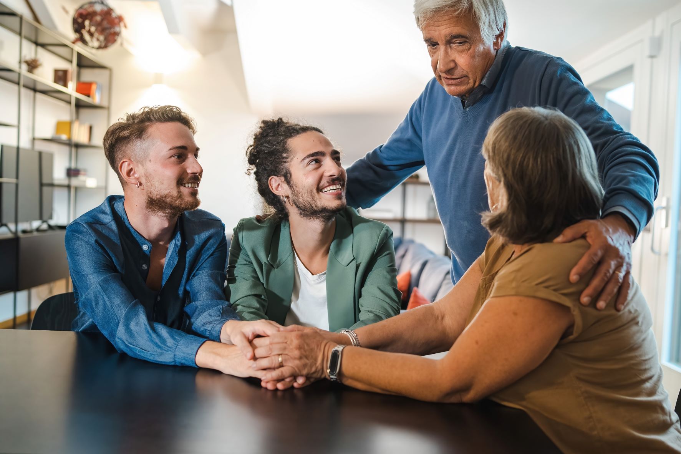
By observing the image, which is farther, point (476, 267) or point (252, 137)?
point (252, 137)

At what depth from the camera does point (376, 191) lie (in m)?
2.19

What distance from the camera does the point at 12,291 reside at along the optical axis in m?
4.40

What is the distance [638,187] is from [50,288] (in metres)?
6.10

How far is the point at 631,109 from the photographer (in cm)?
370

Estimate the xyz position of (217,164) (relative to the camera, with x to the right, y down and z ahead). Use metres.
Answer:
(-1.58, -0.80, 6.59)

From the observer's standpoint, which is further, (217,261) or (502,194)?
(217,261)

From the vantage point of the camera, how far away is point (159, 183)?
1.62 m

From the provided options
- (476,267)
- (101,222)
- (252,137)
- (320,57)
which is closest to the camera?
(476,267)

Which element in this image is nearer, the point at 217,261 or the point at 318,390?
the point at 318,390

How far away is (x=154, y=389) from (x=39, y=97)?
556 centimetres

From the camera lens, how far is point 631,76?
379 centimetres

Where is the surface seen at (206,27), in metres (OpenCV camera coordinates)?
(-1.61, -2.40, 6.22)

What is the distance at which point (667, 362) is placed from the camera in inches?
134

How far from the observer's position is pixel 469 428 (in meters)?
0.84

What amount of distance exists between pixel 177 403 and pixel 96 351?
1.37 ft

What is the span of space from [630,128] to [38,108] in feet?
18.4

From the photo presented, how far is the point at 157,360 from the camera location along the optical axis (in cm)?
117

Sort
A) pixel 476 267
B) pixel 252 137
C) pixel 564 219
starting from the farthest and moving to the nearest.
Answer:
1. pixel 252 137
2. pixel 476 267
3. pixel 564 219

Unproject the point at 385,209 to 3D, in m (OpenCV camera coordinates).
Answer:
(0.58, -0.22, 6.74)

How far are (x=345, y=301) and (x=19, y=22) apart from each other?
461 cm

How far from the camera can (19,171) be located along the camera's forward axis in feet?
14.9

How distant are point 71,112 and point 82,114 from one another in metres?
0.73
